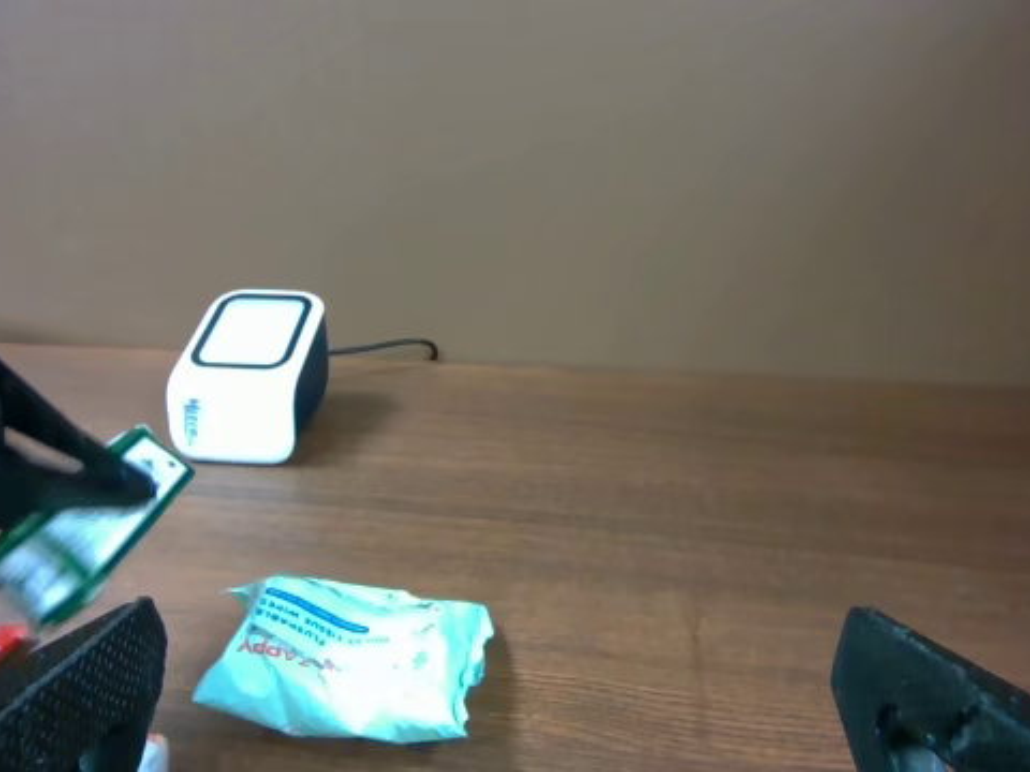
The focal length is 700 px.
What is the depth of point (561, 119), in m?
0.54
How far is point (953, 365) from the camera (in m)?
0.60
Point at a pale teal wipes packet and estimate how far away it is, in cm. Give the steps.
Position in the image: (350, 661)
Edges: (228, 646), (479, 681)
Size in the image = √((479 - 228)² + (681 - 646)²) = 253 px
True size ≈ 10.4 cm
Distance = focal length × true size / size in the image = 700 × 10.4 / 253 = 28.8 cm
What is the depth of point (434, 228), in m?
0.59
